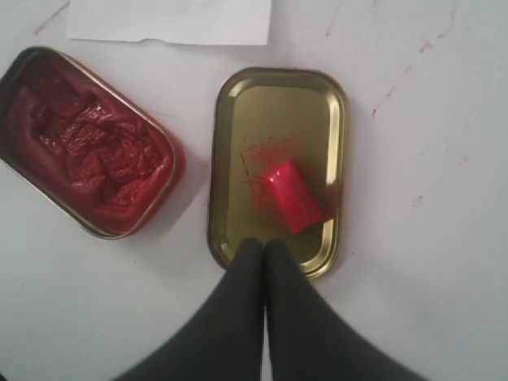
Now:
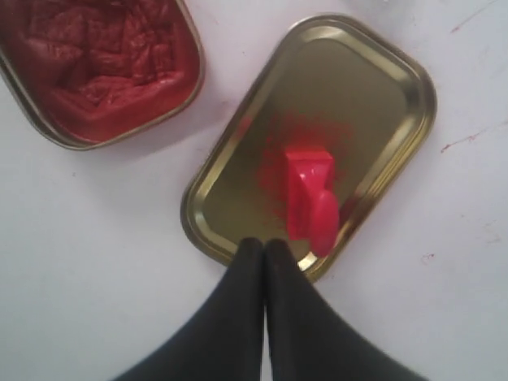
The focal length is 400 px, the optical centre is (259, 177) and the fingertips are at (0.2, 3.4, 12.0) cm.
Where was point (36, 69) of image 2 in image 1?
[83, 200]
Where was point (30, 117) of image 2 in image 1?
[89, 231]
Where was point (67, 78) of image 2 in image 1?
[103, 196]
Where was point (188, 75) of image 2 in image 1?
[170, 157]
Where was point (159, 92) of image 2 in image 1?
[158, 176]
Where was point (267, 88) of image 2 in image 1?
[225, 139]
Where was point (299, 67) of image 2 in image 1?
[239, 114]
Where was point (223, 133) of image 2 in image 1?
[211, 184]
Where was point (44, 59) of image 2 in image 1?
[84, 191]
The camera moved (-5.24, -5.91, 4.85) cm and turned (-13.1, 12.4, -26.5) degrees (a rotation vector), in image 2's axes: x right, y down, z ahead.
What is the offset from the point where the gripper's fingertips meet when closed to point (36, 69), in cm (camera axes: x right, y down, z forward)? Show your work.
Match in image 1: (83, 200)
Lens distortion: small
Without the rotation = (83, 200) rotated by (13.1, -12.4, 26.5) degrees = (-7, -11)
Disparity in y = -11 - 69 = -80 px
Pixels from centre = -11 - 177 = -188 px
Depth = (focal length · move down - pixels from centre · move ahead) / disparity = (400 · (-5.91) - (-188) · 4.85) / (-80) = (-2364 - (-911.8)) / (-80) = -1452.2 / (-80) = 18.2 cm
Right of the camera ≈ -10.0 cm
Down from the camera ≈ -4.8 cm
Offset = (right, down, depth) - fingertips = (-10.0, -4.8, 18.2) - (0.2, 3.4, 12.0) = (-10.2, -8.2, 6.2) cm
If I closed now, would that point be between the fingertips? no
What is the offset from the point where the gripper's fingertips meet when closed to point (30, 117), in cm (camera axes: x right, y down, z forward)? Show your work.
Match in image 1: (89, 231)
Lens distortion: small
Without the rotation = (89, 231) rotated by (13.1, -12.4, 26.5) degrees = (-12, 27)
Disparity in y = 27 - 117 = -90 px
Pixels from centre = 27 - 177 = -150 px
Depth = (focal length · move down - pixels from centre · move ahead) / disparity = (400 · (-5.91) - (-150) · 4.85) / (-90) = (-2364 - (-727.5)) / (-90) = -1636.5 / (-90) = 18.2 cm
Right of the camera ≈ -10.3 cm
Down from the camera ≈ -2.7 cm
Offset = (right, down, depth) - fingertips = (-10.3, -2.7, 18.2) - (0.2, 3.4, 12.0) = (-10.5, -6.1, 6.2) cm
If I closed now, would that point be between the fingertips? no
